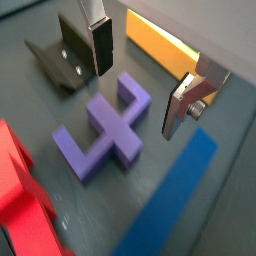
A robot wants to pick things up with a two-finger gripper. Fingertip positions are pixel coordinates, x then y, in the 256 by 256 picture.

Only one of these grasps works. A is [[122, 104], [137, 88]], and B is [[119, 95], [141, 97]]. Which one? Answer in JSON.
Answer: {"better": "A", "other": "finger_hits_object"}

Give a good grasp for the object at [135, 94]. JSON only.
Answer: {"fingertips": [[117, 107], [134, 78]]}

